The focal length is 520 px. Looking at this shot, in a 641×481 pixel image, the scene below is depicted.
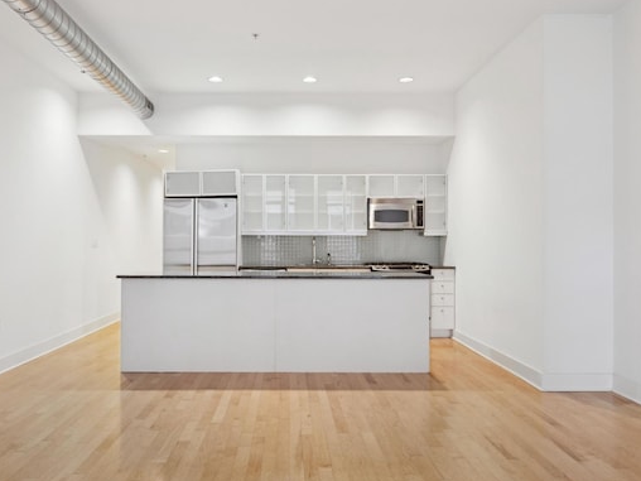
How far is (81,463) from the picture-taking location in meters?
2.69

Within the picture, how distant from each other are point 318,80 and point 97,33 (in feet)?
7.76

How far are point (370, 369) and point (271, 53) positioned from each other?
3.17 meters

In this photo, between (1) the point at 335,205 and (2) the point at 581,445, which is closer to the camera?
(2) the point at 581,445

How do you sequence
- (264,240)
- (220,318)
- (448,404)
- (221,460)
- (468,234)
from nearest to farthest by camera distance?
(221,460)
(448,404)
(220,318)
(468,234)
(264,240)

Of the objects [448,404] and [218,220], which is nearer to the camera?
[448,404]

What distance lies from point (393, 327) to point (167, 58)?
11.4 feet

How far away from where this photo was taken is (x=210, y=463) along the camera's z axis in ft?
8.83

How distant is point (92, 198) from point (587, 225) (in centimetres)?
572

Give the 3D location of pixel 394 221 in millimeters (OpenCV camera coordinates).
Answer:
(983, -253, 6897)

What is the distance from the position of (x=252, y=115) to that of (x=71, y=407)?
13.2 ft

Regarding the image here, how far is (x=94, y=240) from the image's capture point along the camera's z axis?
6.73m

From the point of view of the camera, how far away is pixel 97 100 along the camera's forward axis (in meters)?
6.34

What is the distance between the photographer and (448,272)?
660 cm

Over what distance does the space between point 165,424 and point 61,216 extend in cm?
355

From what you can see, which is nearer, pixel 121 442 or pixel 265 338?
pixel 121 442

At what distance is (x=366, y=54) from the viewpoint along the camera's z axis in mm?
5132

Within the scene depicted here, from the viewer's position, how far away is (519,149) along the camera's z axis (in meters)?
4.64

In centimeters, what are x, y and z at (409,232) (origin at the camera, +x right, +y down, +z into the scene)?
(126, -11, 734)

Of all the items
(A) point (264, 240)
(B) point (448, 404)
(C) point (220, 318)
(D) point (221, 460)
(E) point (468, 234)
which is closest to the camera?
(D) point (221, 460)

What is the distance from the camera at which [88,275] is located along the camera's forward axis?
259 inches

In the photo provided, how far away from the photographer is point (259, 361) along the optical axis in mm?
4693

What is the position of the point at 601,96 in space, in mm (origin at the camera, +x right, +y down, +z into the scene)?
(2259, -1158, 4194)
